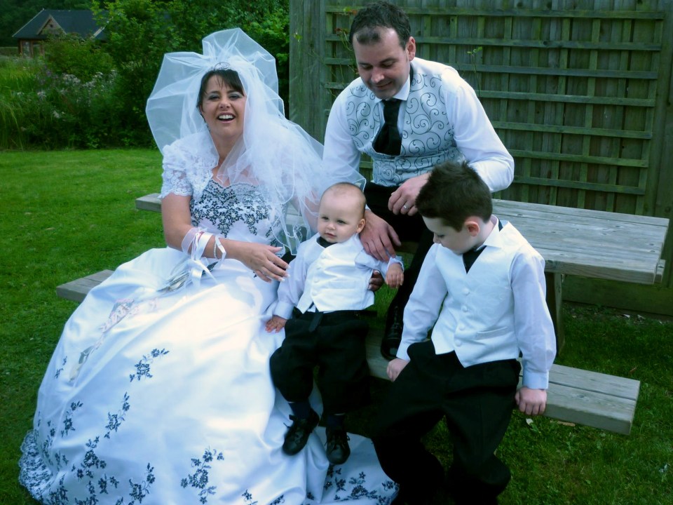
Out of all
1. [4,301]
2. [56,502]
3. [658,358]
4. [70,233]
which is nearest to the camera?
[56,502]

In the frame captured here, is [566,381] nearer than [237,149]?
Yes

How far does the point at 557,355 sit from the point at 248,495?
235cm

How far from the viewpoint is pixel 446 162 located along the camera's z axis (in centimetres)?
238

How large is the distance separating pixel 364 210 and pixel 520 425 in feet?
4.66

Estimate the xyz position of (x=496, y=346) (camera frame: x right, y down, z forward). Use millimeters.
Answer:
(556, 325, 2352)

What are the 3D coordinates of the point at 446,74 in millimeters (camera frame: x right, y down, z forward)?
(490, -788, 3006)

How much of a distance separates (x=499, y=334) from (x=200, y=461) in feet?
3.80

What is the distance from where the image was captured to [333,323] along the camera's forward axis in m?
2.77

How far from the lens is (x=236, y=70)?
316 centimetres

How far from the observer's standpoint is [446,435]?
3.35 metres

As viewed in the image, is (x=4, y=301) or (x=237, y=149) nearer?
(x=237, y=149)

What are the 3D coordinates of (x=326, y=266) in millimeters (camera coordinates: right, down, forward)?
(-43, 57, 2848)

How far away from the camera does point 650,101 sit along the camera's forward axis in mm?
4559

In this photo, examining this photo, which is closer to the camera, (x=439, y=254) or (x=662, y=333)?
(x=439, y=254)

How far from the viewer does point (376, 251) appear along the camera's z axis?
113 inches

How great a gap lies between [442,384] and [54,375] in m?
1.74

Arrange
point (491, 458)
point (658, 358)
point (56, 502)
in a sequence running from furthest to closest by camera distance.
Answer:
point (658, 358) → point (56, 502) → point (491, 458)

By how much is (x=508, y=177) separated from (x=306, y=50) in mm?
3312

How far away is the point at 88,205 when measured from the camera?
24.0ft

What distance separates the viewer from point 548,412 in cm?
244

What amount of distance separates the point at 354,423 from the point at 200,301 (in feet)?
3.54

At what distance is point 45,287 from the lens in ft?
17.1
